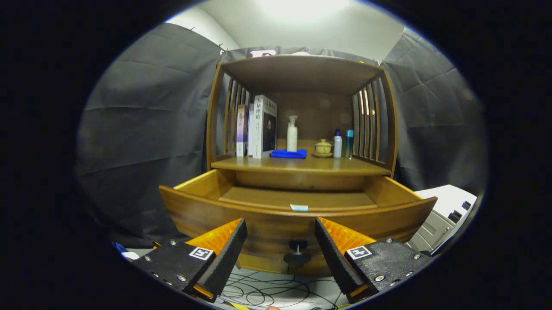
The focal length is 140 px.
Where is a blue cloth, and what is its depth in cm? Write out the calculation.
Position in the image: (280, 153)
Opposite edges: (271, 153), (306, 153)
Apparent size = 306 − 271 = 35 px
True size ≈ 13.7 cm
Distance = focal length × true size ÷ apparent size = 140 × 13.7 ÷ 35 = 54.8 cm
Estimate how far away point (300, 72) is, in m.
0.390
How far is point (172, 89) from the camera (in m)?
0.605
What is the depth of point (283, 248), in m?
0.159
